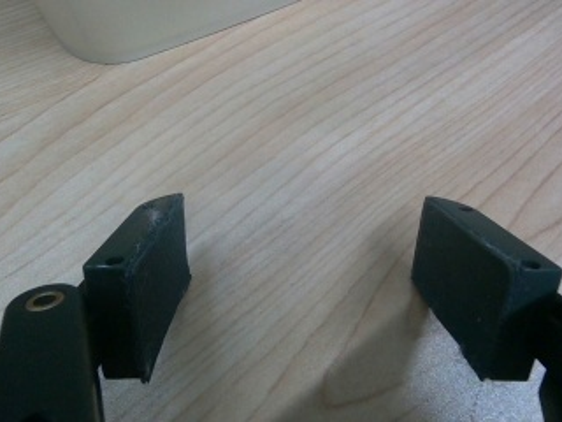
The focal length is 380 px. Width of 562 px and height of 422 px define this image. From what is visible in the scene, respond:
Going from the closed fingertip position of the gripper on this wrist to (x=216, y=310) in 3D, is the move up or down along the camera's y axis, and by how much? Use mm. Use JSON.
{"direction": "down", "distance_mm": 19}

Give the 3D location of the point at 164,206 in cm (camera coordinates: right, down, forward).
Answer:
(-2.6, -0.1, 8.3)

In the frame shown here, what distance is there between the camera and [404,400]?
0.306ft

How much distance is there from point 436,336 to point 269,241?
5.1 cm

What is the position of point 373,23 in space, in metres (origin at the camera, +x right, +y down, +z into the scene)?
(0.038, -0.077, 0.159)

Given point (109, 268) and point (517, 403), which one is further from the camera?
point (517, 403)

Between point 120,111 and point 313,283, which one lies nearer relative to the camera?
point 313,283

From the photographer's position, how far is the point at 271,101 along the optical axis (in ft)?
0.45

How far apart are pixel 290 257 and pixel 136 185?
5.3 cm

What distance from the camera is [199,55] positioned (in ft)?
0.48

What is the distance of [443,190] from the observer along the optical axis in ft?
0.40

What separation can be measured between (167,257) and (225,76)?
0.09 m

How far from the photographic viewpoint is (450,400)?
94 millimetres

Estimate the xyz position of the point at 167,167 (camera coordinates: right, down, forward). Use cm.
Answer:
(-3.6, -1.4, 12.1)

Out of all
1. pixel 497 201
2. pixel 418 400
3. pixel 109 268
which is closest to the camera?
pixel 109 268

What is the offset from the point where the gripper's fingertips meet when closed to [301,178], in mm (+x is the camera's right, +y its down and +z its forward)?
(1, -18, 8)

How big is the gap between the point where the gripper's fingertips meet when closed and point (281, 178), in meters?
0.02

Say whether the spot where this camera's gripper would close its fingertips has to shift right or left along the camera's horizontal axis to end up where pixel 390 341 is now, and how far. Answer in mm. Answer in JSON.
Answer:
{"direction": "right", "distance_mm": 23}

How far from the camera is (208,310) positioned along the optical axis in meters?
0.10

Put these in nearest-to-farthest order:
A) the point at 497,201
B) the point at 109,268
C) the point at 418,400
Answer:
the point at 109,268
the point at 418,400
the point at 497,201

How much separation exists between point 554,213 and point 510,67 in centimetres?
6.4

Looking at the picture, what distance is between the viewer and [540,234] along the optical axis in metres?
0.12

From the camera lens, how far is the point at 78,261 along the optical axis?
0.345 feet

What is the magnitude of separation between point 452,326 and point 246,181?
0.227 feet

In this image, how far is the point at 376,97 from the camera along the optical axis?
0.457ft
